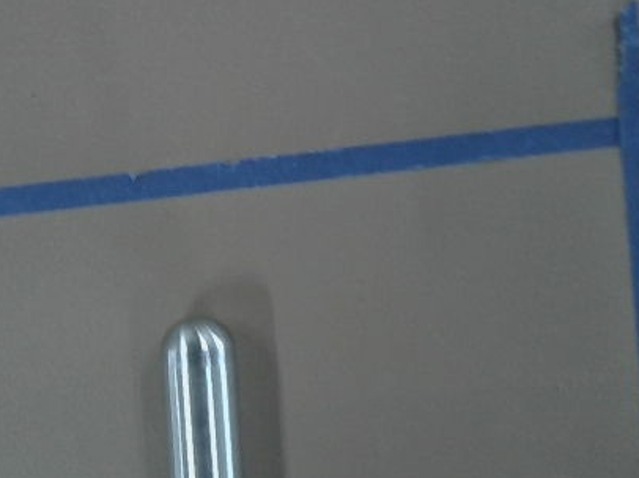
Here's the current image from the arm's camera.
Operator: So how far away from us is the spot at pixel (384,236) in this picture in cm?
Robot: 24.8
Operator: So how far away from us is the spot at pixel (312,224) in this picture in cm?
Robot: 24.7
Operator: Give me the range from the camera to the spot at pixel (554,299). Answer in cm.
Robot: 25.3
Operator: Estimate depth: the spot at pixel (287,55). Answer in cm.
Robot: 24.1
